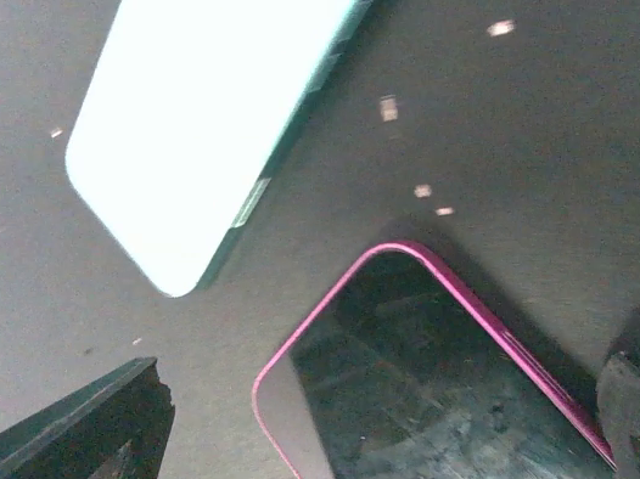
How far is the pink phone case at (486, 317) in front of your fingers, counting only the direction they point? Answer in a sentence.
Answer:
In the gripper's forward direction, the gap from the tips to the pink phone case measures 1.1 cm.
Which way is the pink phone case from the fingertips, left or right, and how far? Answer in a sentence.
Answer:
The arm's lateral step to align the jaws with the pink phone case is 2.2 cm to the right.
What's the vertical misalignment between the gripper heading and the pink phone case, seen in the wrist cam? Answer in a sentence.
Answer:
In the wrist camera image, the vertical offset of the pink phone case from the gripper's pointing line is 0.7 cm up.
